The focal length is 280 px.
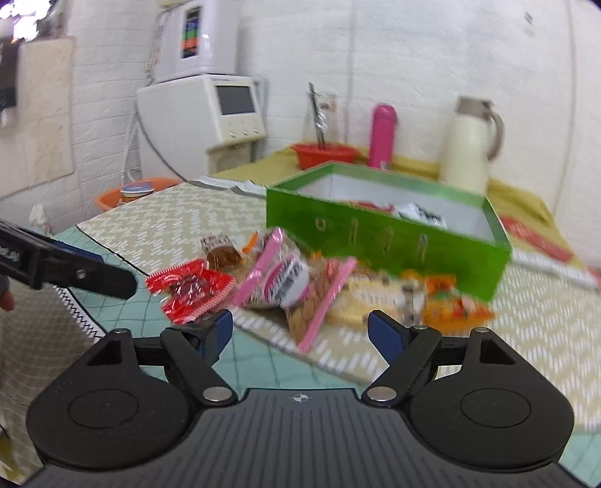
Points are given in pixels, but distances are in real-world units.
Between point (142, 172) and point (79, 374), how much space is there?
3.630ft

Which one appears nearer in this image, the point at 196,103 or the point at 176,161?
the point at 196,103

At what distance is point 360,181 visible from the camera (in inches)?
18.66

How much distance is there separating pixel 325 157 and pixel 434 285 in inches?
19.11

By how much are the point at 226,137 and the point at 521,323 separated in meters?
0.784

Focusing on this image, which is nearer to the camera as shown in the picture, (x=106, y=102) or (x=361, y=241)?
(x=361, y=241)

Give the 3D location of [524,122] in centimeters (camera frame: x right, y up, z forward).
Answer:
(59.5, 32.5, 51.6)

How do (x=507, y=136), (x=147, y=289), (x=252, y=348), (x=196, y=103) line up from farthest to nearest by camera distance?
(x=196, y=103) → (x=507, y=136) → (x=147, y=289) → (x=252, y=348)

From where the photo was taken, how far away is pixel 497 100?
20.98 inches

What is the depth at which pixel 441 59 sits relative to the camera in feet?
1.847

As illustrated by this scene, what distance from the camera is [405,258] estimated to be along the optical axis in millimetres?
274

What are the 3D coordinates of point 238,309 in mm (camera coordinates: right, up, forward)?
(-55, -57, 237)

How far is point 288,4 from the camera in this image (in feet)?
2.193

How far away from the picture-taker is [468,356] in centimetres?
6.8

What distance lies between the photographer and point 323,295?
0.659ft

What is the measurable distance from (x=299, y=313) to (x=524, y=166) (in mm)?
752

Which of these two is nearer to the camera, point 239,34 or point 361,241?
point 361,241

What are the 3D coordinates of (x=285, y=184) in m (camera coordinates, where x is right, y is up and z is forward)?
(-0.021, 0.077, 0.357)

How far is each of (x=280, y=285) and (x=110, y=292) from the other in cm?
12.0

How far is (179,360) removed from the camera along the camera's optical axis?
2.73 inches

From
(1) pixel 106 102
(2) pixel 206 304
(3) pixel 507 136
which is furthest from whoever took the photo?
(1) pixel 106 102

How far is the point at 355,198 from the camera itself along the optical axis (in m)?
0.490

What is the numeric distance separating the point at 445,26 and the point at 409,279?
733 millimetres
